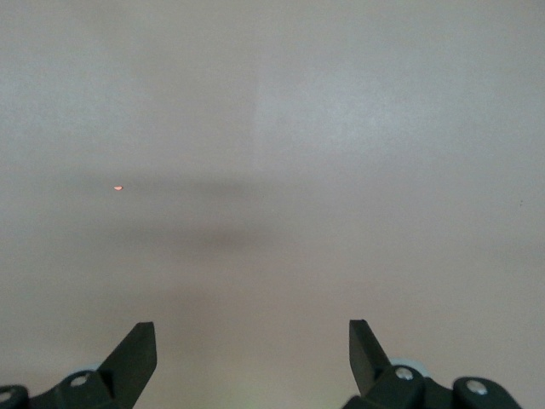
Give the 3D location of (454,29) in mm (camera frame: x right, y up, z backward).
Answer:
(287, 282, -522)

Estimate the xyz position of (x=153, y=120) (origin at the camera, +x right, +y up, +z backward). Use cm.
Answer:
(-21.0, 14.8, -57.1)

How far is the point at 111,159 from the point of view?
587 millimetres

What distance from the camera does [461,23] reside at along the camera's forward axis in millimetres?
520

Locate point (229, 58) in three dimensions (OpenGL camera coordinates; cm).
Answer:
(-7.5, 24.5, -54.6)

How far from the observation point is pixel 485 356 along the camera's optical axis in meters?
0.62

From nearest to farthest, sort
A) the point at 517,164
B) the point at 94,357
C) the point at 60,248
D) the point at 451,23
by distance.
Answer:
the point at 451,23 → the point at 517,164 → the point at 60,248 → the point at 94,357

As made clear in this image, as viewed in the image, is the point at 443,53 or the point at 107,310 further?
the point at 107,310

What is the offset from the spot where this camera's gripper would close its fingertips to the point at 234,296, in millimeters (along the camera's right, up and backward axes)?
(-65, -111, -462)

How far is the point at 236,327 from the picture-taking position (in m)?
0.64

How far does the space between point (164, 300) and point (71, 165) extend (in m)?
0.30

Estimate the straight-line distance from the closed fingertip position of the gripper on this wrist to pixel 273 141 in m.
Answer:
0.44

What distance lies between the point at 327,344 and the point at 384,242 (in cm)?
22.8

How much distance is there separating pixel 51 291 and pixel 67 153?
0.28 m

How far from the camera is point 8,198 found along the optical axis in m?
0.61

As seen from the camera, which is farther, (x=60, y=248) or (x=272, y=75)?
(x=60, y=248)

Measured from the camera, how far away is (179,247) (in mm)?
613

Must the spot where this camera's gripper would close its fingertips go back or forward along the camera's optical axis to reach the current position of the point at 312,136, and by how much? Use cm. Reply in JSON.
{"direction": "forward", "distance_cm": 40.0}

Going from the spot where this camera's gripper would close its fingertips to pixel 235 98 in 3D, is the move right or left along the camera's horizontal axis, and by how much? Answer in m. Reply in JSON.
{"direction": "left", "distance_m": 0.056}

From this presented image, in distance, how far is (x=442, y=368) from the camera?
0.63 meters

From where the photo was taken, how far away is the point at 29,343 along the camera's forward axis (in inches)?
26.13

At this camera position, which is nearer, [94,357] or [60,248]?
[60,248]

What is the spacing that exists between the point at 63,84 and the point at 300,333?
0.62 metres

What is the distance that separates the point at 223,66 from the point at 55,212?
411mm

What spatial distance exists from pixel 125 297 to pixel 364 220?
0.48m

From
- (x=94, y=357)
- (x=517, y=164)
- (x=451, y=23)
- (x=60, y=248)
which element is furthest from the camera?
(x=94, y=357)

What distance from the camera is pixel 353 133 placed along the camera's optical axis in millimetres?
560
